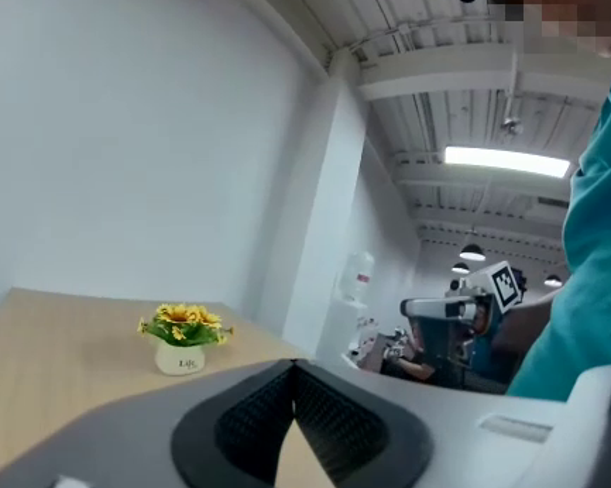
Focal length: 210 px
What's the camera's distance to the spot at (249, 247)?
1) 4008 mm 2) 1234 mm 3) 2224 mm 4) 685 mm
Answer: 2) 1234 mm
If you measured from the camera, how much farther would the spot at (479, 199) be than the spot at (218, 275)?
1) 4423 mm 2) 2296 mm
Answer: 2) 2296 mm
Of the flower pot located at (179, 340) and the spot at (202, 123), which sits deeper in the scene?
1) the flower pot located at (179, 340) 2) the spot at (202, 123)
Answer: 2) the spot at (202, 123)
How far does the spot at (202, 123) sit from the flower pot located at (179, 340)?
1) 966 mm 2) 2037 mm
Answer: 1) 966 mm
how far is the spot at (479, 199) from the spot at (285, 278) in real life
1) 2025 mm 2) 4057 mm 3) 8130 mm 4) 1011 mm
Answer: 2) 4057 mm
the depth at the spot at (280, 261)?
1) 873 mm 2) 1348 mm 3) 2080 mm
Answer: 2) 1348 mm
Estimate how far the spot at (192, 342) lies from the spot at (218, 275) in the physical scene.
1) 361 mm 2) 697 mm 3) 187 mm 4) 1346 mm
Answer: 2) 697 mm
